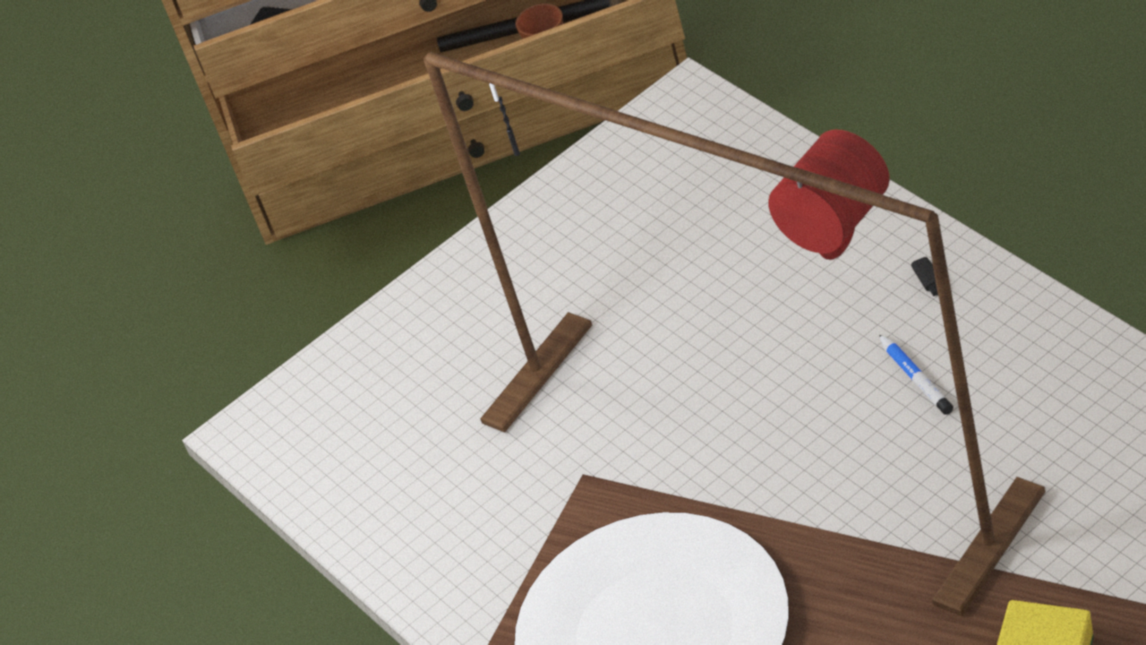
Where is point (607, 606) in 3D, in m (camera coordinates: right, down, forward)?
(0.033, 0.269, 2.618)

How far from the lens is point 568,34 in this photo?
13.533 feet

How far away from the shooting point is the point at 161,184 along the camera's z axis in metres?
4.617

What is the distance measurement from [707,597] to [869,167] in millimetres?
475

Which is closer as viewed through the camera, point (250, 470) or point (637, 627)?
point (637, 627)

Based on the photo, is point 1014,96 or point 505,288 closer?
point 505,288

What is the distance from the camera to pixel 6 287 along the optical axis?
4.526 metres

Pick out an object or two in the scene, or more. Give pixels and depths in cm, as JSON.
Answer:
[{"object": "marker", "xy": [917, 375], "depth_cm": 272.0}, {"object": "mug", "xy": [823, 209], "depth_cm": 233.6}]

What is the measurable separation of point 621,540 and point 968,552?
1.093ft

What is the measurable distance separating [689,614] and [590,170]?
0.636m

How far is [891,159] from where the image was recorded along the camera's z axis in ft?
14.039

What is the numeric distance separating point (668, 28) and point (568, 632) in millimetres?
1736

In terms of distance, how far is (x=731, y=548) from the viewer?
8.593 ft

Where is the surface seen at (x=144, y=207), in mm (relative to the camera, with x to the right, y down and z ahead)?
(-710, -191, 4586)

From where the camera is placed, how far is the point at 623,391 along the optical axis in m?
2.808

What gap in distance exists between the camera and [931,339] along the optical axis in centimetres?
276.5

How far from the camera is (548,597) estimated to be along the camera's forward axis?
103.45 inches
